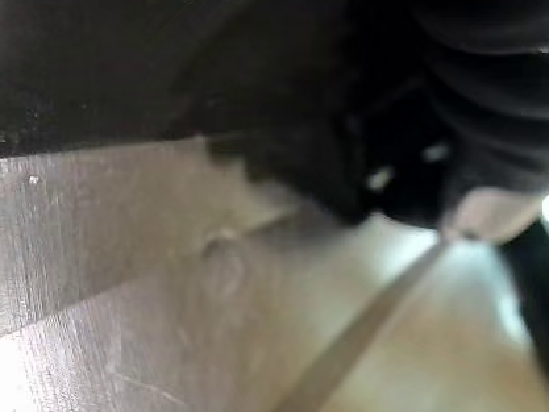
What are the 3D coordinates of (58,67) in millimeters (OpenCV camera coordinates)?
(-28, -17, 51)

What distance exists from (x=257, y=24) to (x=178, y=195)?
0.107 ft

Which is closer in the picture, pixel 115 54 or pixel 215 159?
pixel 115 54

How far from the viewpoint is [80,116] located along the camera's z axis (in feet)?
0.196

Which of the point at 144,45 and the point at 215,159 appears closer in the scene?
the point at 144,45

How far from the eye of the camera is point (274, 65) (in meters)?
0.075

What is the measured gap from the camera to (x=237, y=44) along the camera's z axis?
65mm

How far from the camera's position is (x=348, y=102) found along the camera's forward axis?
0.106m

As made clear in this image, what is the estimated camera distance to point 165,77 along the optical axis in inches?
2.49

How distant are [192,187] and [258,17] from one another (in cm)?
3.3

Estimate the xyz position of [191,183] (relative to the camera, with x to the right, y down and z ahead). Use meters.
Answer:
(-0.017, -0.004, 0.080)

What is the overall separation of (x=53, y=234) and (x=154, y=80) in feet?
0.092

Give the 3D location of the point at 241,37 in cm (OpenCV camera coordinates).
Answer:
(-0.5, -2.5, 6.4)

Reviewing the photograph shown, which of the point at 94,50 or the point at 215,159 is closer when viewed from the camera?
the point at 94,50

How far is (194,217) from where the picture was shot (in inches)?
3.11

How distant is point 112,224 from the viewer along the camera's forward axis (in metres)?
0.066

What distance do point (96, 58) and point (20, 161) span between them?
0.019 meters

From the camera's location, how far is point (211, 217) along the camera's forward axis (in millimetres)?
83

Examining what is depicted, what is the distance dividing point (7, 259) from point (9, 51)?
26 millimetres

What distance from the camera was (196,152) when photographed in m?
0.083

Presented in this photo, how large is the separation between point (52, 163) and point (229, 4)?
1.36 inches
